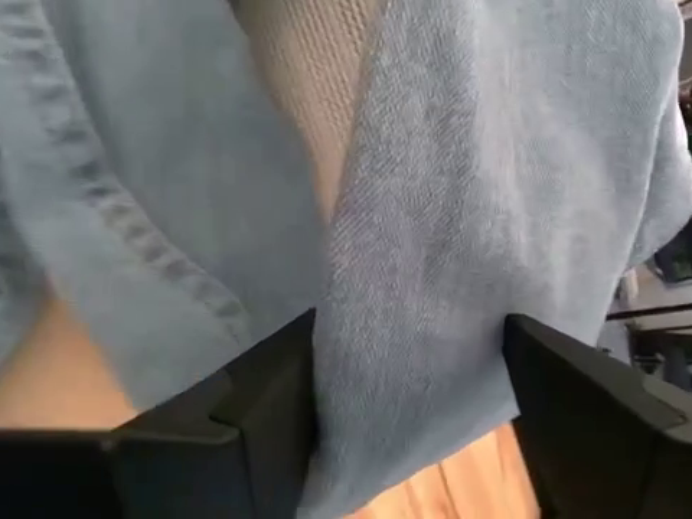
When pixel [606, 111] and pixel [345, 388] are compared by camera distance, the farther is pixel [606, 111].
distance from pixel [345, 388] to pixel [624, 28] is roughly 11cm
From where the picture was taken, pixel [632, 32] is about 11cm away.
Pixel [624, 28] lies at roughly 11cm from the camera.
